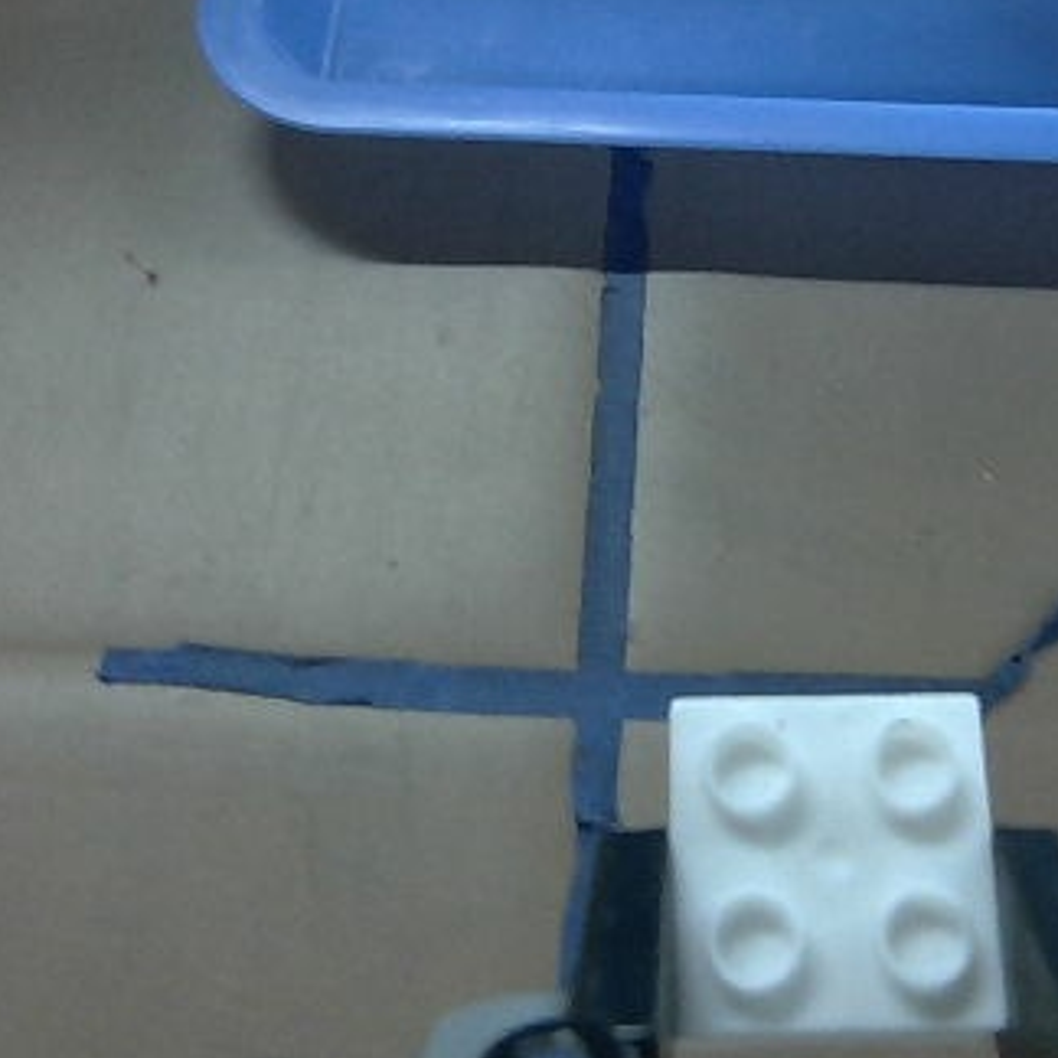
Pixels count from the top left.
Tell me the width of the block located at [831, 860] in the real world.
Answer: Approximately 1.2 inches
